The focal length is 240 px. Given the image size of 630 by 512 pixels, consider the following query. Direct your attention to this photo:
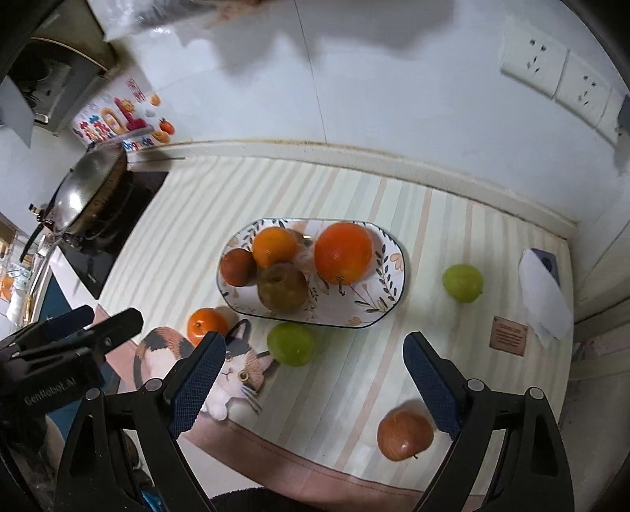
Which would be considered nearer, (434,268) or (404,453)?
(404,453)

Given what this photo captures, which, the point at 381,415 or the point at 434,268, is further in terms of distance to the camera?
the point at 434,268

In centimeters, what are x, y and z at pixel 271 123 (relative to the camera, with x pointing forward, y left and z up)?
(40.7, 8.0, 27.6)

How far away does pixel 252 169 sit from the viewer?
1.580ft

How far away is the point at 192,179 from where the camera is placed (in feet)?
1.692

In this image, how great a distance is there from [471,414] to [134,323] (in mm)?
181

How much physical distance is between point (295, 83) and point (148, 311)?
482mm

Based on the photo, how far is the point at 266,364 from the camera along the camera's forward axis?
1.031 ft

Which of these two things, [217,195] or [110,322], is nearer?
[110,322]

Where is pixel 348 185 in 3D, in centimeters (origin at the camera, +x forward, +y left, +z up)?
(41.8, -6.3, 14.7)

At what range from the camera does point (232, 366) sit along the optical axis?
0.320 meters

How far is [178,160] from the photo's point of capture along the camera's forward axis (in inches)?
22.46

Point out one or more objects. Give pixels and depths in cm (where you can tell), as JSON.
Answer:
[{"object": "mandarin", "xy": [206, 325]}, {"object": "red apple", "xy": [404, 434], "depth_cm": 20.4}, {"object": "brown tag", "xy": [508, 335], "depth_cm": 26.3}, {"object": "green apple", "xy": [291, 344], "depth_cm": 27.4}, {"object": "tiled wall", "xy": [354, 79], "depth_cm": 26.9}, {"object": "patterned oval plate", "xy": [377, 310], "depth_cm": 30.0}]

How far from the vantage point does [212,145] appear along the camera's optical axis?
19.75 inches

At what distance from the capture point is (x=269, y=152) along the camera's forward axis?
0.470m

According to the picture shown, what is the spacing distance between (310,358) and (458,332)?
0.680 feet

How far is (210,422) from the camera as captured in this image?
0.938 ft

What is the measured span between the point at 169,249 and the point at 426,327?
485 millimetres
